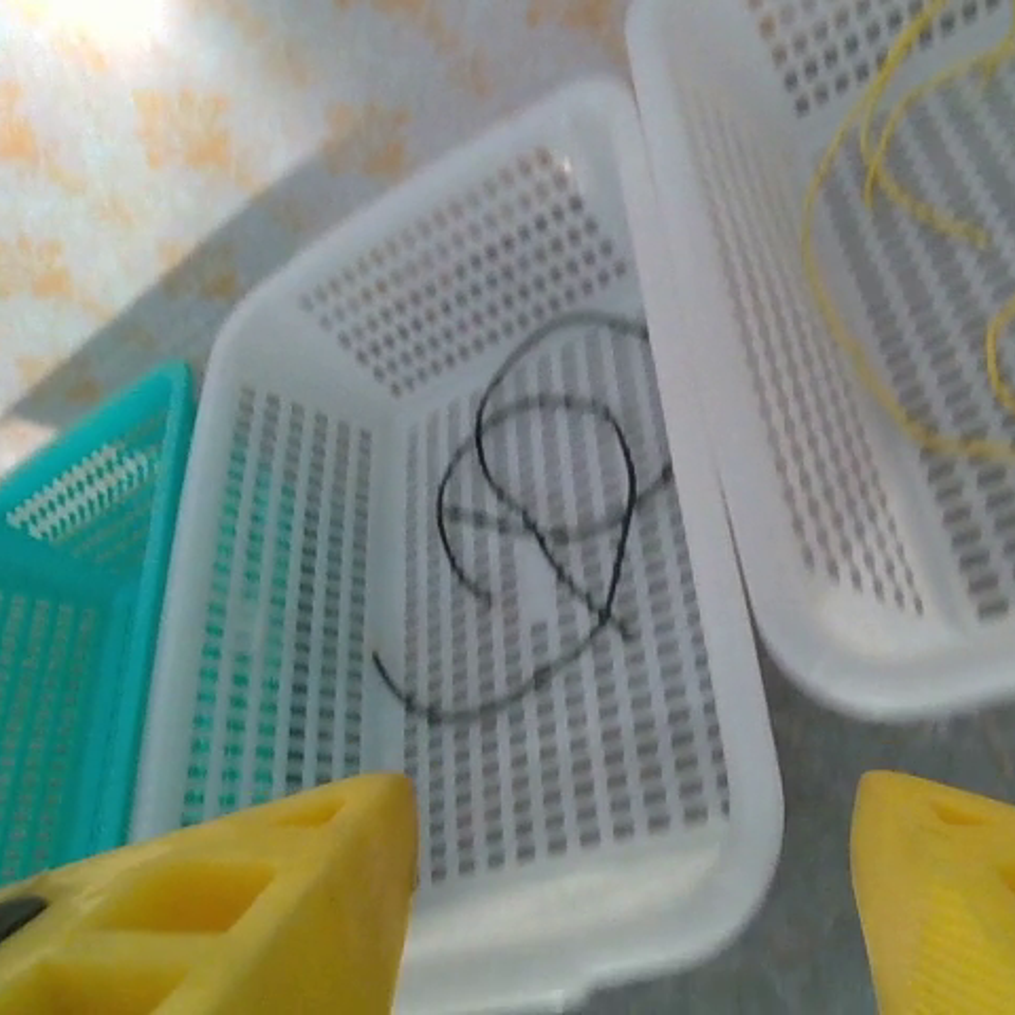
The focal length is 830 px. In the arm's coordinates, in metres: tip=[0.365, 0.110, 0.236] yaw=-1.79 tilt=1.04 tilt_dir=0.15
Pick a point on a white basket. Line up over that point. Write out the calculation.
White basket: pixel (603, 823)
Going straight down, the gripper lands at: (995, 887)
Offset right in the image ≈ -0.142 m
Offset up in the image ≈ 0.027 m
Image right, in the arm's axes = (cos(yaw), sin(yaw)) = (cos(-1.79), sin(-1.79)) = (-0.217, -0.976)
Image up, in the arm's axes = (-sin(yaw), cos(yaw)) = (0.976, -0.217)
Move = offset right × image right + offset up × image up = -0.142 × (-0.217, -0.976) + 0.027 × (0.976, -0.217) = (0.057, 0.133) m
New position = tip + move = (0.365, 0.110) + (0.057, 0.133) = (0.422, 0.243) m
Length of the move = √(0.057² + 0.133²) = 0.145 m
Lined up already (within 0.02 m)? 0.145 ≥ 0.02, so no
